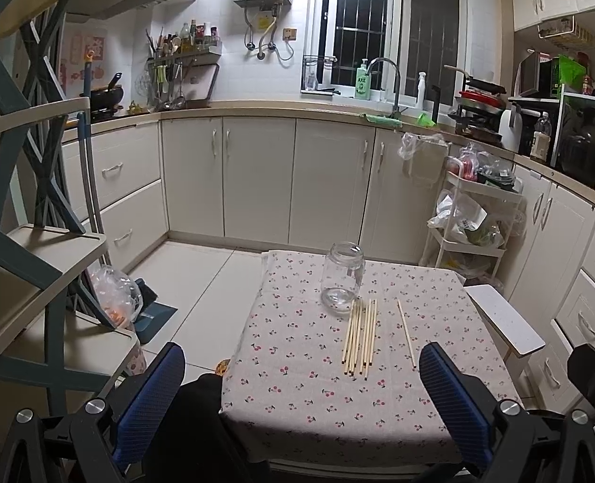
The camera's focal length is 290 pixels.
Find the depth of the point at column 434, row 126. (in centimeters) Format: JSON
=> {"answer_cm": 130.1}
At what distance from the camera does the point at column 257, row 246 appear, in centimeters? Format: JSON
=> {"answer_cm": 162.5}
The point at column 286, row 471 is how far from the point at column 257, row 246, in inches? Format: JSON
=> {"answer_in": 47.4}
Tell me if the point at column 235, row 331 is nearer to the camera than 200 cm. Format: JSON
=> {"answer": true}
